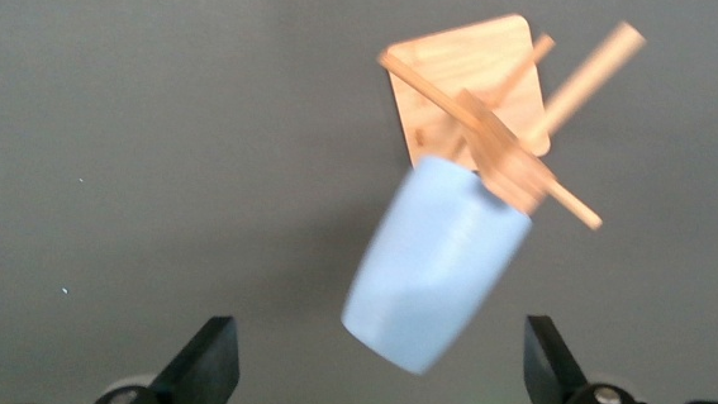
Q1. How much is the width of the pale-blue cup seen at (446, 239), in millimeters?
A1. about 70 mm

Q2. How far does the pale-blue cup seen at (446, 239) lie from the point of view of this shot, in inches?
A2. about 10 in

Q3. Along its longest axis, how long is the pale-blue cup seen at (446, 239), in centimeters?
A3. about 11 cm

